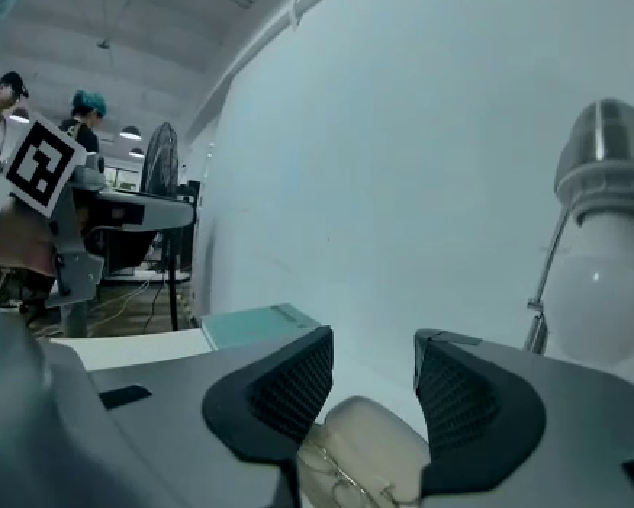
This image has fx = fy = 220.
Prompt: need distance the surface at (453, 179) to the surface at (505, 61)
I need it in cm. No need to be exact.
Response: 24 centimeters

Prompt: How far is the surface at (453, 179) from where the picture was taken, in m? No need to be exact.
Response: 0.29 meters

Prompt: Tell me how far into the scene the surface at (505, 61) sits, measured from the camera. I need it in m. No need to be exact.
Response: 0.19 meters

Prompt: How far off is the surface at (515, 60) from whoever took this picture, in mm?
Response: 177 millimeters

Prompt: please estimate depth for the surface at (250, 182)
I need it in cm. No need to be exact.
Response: 92 centimeters

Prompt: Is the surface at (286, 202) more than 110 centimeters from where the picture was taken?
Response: No

